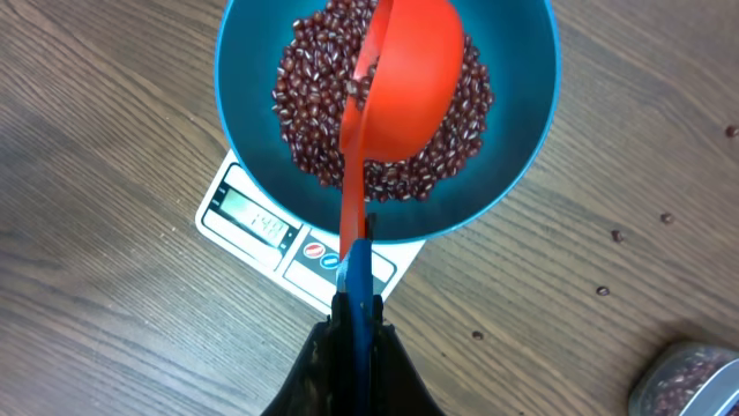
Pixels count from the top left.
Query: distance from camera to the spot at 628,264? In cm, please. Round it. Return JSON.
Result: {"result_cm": 28}
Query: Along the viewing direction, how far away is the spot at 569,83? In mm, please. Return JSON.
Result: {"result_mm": 274}
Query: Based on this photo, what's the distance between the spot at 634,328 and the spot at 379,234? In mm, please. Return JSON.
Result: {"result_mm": 231}
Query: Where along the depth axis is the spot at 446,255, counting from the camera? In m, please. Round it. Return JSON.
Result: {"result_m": 0.29}
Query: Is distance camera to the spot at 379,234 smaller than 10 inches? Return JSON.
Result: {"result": true}
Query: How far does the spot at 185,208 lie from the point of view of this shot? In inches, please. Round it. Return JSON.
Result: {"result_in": 12}
